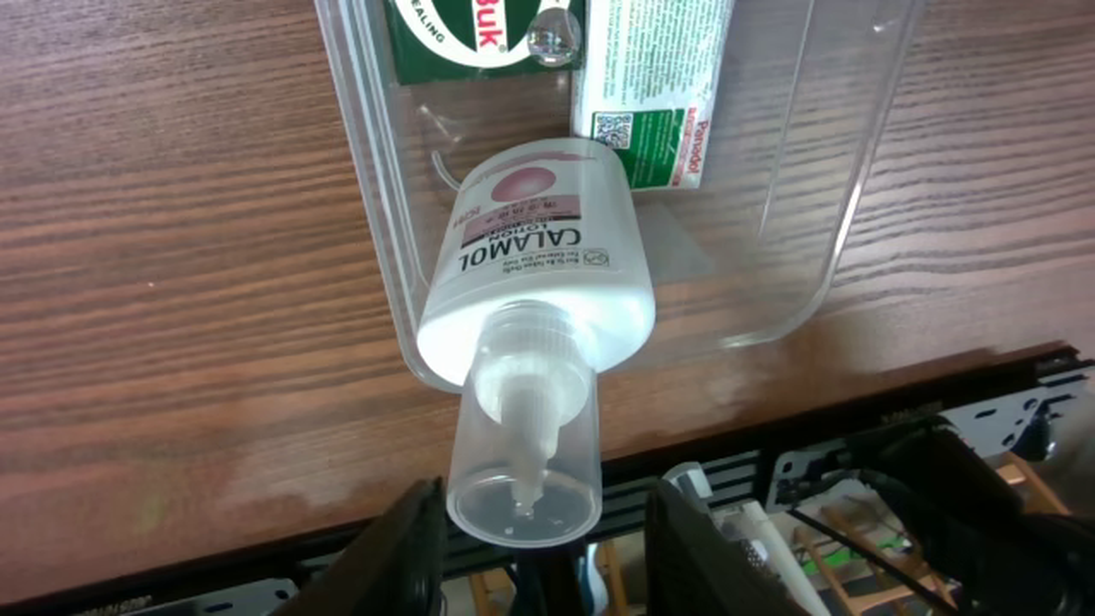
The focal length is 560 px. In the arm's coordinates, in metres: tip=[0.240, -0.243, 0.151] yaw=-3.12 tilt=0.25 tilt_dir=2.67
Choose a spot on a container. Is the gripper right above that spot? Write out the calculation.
Container: pixel (743, 236)
Going straight down, the gripper lands at: (461, 180)
Gap right in the picture ≈ 0.137 m
Gap up in the picture ≈ -0.040 m
Picture right, in the arm's axes = (cos(yaw), sin(yaw)) = (cos(-3.12), sin(-3.12)) = (-1.000, -0.022)
Picture up, in the arm's axes = (-sin(yaw), cos(yaw)) = (0.022, -1.000)
Move = gap right × picture right + gap up × picture up = 0.137 × (-1.000, -0.022) + (-0.040) × (0.022, -1.000) = (-0.138, 0.037) m
Goal = tip + move = (0.240, -0.243) + (-0.138, 0.037) = (0.102, -0.206) m
Distance to move = √((-0.138)² + 0.037²) = 0.143 m
Lined up (within 0.02 m)? 0.143 ≥ 0.02, so no
